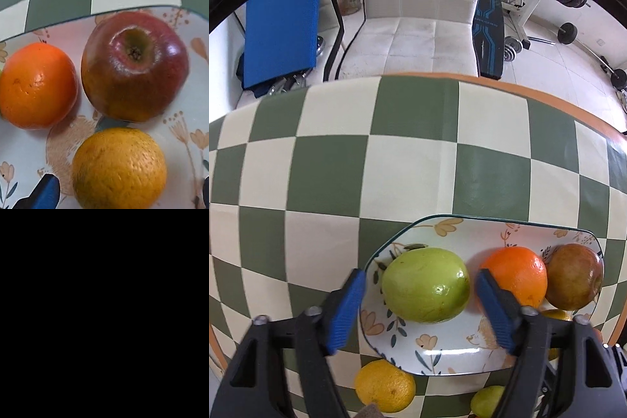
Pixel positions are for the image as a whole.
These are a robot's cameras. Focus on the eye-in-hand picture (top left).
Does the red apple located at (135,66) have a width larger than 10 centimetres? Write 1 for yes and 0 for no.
0
